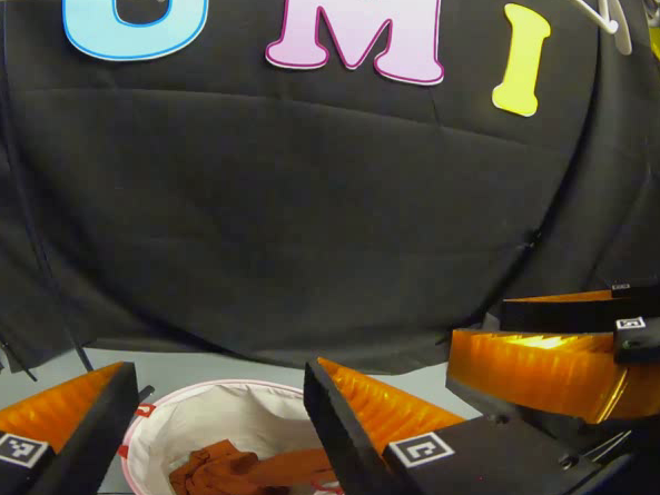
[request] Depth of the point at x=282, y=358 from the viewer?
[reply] 39.5 inches.
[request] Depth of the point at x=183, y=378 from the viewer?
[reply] 37.1 inches.
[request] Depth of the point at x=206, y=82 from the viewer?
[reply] 20.0 inches.
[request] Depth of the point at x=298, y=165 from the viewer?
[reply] 25.1 inches.
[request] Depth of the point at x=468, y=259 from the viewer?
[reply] 34.6 inches.
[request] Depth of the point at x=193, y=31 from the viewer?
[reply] 17.7 inches.
